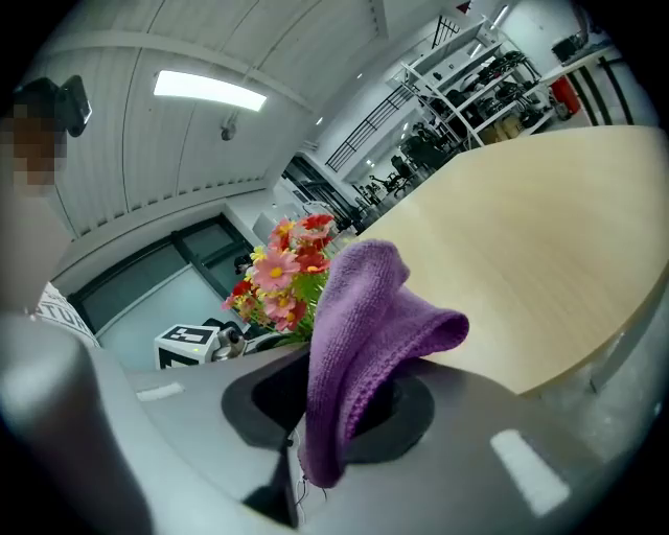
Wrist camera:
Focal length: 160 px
From where this photo was taken, how far away is the spot at (282, 138)?
Around 2.44 meters.
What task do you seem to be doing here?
Handling a purple cloth, perhaps to wipe the table
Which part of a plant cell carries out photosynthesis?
The chloroplast
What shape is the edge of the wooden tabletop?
The tabletop has a curved, rounded edge.
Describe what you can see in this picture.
A purple cloth hangs at a gripper in front of a light wooden table, with colourful flowers, a person at the left edge and metal shelves in a bright indoor space behind.
Range to the spot at (226, 144)?
Its depth is about 1.64 meters.
Does the camera see the spot at (412, 144) from a shorter distance than the cloth @ (366, 312)? True or false?
False.
Does the spot at (272, 213) appear deeper in the image than the spot at (231, 340)? True or false?
True.
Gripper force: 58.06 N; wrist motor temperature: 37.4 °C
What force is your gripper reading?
58.06 N
